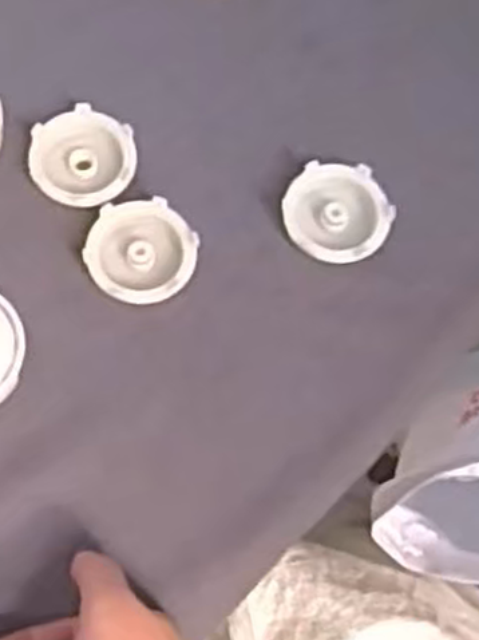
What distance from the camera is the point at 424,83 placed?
55.5cm

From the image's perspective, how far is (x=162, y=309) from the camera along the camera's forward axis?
48.3 centimetres

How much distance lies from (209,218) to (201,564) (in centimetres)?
16.8

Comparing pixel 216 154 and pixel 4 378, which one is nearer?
pixel 4 378

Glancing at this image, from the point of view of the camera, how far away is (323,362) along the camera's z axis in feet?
1.598

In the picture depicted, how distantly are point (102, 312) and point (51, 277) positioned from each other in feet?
0.102

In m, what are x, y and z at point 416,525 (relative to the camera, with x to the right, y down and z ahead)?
(0.102, 0.119, 0.592)

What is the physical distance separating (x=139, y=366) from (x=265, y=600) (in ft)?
0.467

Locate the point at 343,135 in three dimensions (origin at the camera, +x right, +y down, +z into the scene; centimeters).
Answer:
(5.5, -9.8, 53.7)

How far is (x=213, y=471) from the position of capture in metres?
0.465

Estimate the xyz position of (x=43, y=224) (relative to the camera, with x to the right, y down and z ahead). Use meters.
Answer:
(-0.097, -0.047, 0.494)

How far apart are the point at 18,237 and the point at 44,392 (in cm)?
8.1

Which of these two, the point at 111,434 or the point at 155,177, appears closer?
the point at 111,434

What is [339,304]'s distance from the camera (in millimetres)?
497

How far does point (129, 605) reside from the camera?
40.6 centimetres

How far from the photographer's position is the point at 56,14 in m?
0.549

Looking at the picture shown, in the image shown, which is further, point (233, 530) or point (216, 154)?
point (216, 154)

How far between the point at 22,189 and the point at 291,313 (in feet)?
0.488

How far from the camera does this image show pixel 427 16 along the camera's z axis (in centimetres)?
57.3

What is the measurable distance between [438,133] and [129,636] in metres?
0.308

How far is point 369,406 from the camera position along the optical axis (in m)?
0.483
